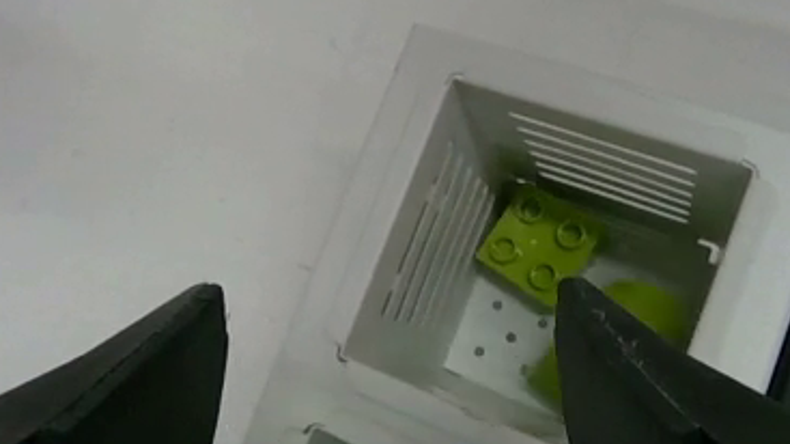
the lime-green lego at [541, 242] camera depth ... 28 centimeters.
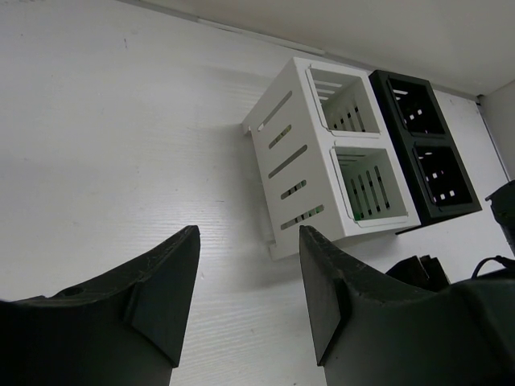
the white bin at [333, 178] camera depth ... 29 centimeters.
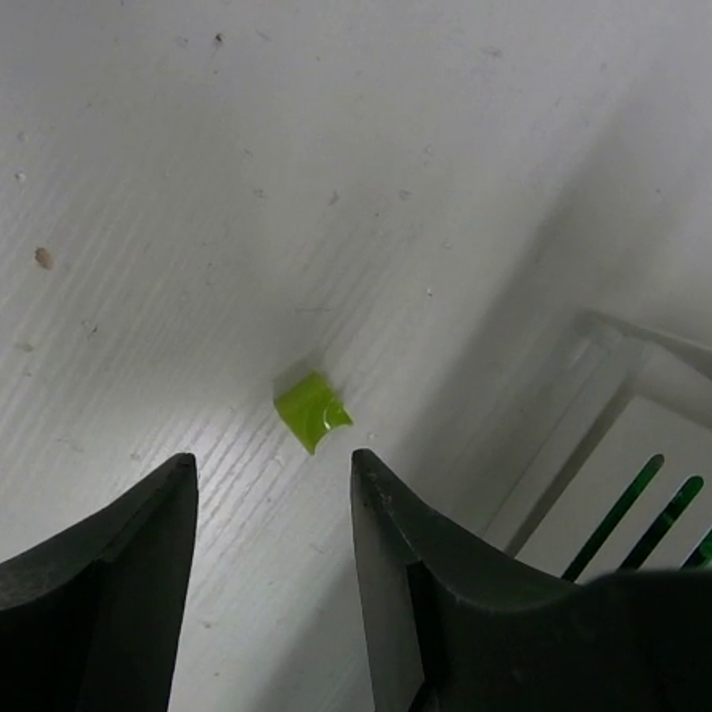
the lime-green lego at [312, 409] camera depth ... 18 centimeters.
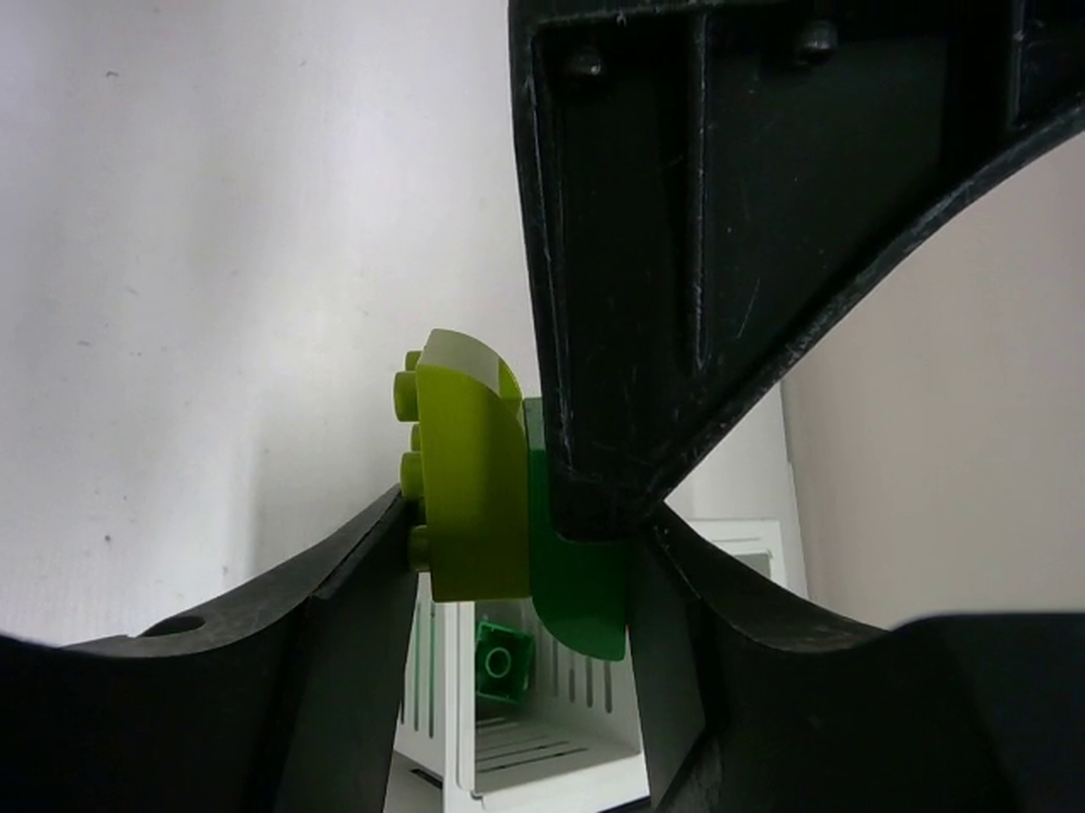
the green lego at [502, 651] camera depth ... 31 centimeters.
